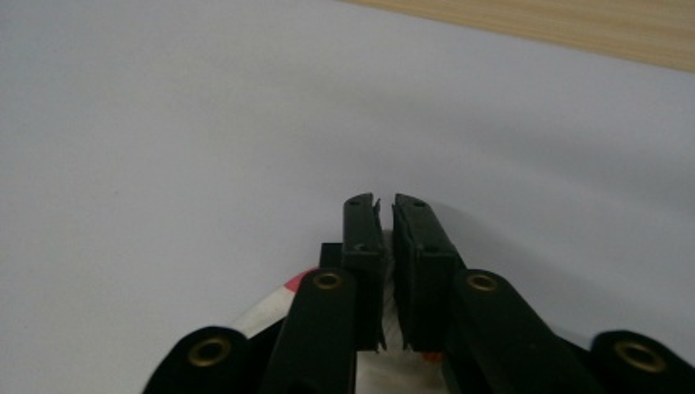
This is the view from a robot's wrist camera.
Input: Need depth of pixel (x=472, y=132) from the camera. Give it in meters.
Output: Looks like 0.132 meters.
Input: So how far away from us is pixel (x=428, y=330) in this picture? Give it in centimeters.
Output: Around 7.5 centimeters.
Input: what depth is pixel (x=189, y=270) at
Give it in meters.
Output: 0.126 meters.
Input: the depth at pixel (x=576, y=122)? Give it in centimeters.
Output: Roughly 12.7 centimeters.
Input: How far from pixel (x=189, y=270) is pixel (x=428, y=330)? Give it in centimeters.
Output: They're about 8.9 centimeters apart.
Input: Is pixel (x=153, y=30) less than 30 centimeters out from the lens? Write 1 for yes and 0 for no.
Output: 1
